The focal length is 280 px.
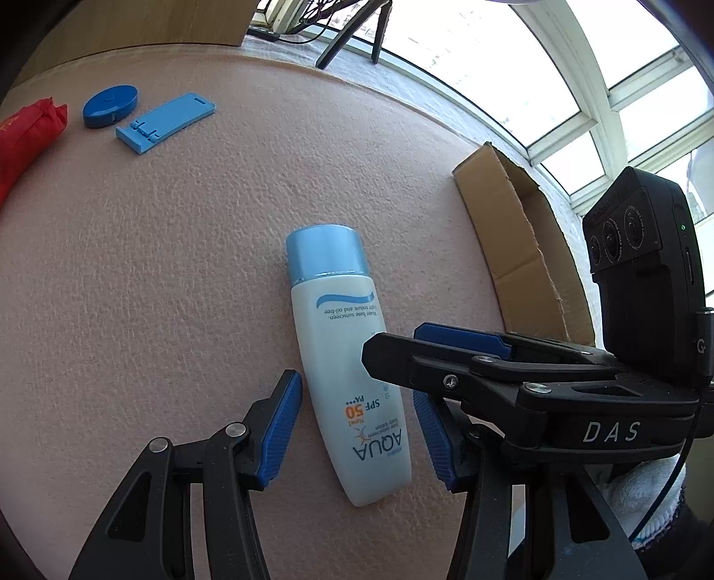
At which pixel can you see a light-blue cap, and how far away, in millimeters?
[327,254], 129 millimeters

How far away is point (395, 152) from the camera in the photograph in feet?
0.831

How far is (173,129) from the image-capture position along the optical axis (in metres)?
0.129

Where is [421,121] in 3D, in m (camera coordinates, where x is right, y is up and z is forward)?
(0.093, 0.268, 0.330)

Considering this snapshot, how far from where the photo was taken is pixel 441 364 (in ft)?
0.288

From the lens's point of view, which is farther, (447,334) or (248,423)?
(447,334)

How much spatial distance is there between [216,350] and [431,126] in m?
0.408

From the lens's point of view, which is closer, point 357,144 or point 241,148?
point 241,148

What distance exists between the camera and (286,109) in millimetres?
195

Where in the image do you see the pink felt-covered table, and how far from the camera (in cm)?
(178, 267), 11.6 cm

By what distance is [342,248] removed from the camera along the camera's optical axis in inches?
5.23

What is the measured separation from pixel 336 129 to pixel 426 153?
12.9 cm

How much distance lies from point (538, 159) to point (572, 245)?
0.333m

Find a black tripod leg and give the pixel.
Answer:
(341, 39)

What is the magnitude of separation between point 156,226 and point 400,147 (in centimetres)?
25.1

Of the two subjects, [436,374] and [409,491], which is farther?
[409,491]

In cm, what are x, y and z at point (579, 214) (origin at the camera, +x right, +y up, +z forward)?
(127.1, 51.7, 113.3)

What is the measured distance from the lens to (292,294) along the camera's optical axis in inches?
5.15

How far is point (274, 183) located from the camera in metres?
0.163

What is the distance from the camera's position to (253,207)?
0.490ft
